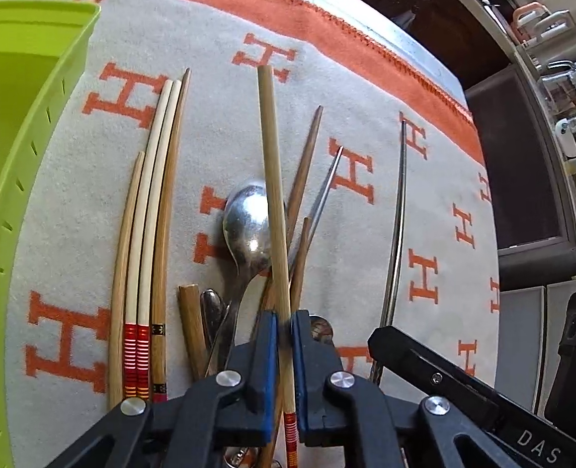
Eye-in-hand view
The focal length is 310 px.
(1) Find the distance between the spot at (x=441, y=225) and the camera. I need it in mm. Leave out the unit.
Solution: 284
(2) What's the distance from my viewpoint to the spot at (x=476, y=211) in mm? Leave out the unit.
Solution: 338
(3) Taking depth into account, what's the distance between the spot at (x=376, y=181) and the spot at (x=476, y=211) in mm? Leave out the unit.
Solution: 192
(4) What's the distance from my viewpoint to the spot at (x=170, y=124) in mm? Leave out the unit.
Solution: 165
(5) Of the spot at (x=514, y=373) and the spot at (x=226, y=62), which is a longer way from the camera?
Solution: spot at (x=514, y=373)
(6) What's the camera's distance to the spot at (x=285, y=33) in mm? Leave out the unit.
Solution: 238
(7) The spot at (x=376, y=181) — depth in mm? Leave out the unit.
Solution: 246
